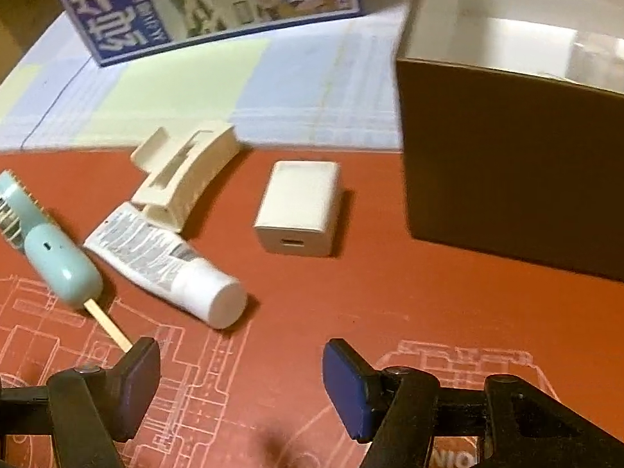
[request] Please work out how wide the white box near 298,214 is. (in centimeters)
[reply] 4.4 cm
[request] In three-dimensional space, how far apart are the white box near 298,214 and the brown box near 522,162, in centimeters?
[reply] 12.5 cm
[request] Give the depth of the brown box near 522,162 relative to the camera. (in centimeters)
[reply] 17.5 cm
